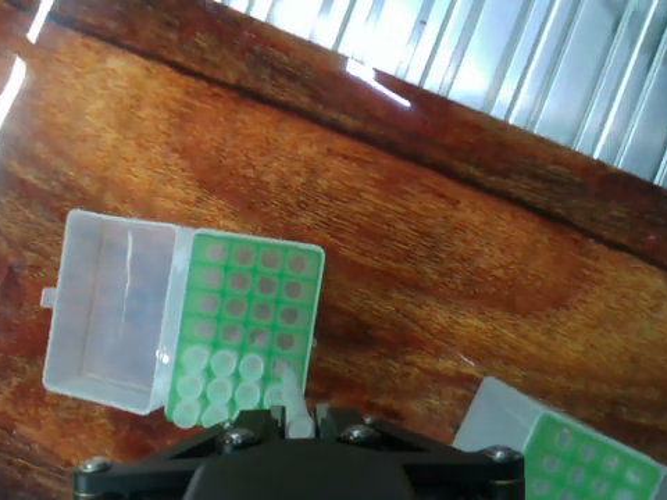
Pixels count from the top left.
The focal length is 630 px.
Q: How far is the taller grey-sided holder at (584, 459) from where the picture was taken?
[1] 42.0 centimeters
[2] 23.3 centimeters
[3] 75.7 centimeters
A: 1
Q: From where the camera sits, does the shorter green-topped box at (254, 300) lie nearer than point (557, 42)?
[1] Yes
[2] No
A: 1
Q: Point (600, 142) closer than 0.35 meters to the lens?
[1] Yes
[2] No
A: 2
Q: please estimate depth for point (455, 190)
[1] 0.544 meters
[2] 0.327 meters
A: 1
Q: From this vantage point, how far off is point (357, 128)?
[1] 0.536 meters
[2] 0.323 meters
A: 1
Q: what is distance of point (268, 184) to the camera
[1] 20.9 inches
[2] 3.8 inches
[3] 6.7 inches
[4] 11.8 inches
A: 1
